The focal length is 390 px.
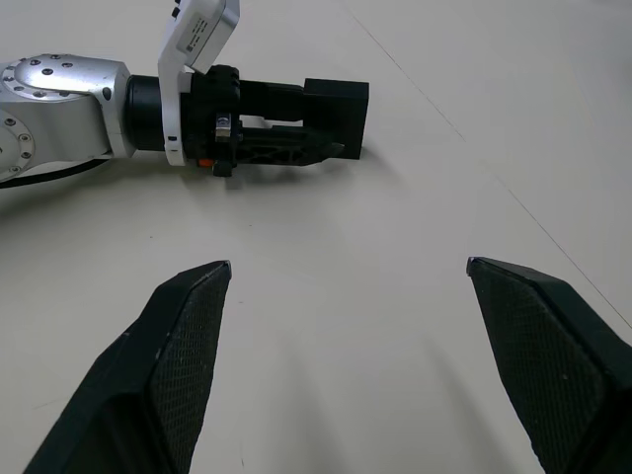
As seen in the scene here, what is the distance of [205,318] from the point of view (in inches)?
3.29

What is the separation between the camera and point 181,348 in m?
0.069

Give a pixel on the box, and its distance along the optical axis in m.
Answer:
[341, 110], 0.266 m

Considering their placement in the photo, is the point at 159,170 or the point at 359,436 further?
the point at 159,170

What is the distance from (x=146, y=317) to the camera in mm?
69

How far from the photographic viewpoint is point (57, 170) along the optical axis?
26.8cm

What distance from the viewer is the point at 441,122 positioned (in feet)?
1.129

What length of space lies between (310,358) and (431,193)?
154 millimetres

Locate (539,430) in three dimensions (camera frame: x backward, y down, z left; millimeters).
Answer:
(-73, 36, -42)

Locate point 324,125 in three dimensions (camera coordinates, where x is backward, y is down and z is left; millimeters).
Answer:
(-274, -77, -6)

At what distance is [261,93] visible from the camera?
260mm

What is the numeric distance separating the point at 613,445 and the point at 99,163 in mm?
315

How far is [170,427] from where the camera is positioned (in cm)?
6.4

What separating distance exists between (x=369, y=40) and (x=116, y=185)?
0.316 metres

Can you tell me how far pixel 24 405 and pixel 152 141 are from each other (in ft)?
0.530

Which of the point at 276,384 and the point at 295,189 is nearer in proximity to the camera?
the point at 276,384

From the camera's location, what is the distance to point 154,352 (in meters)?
0.062
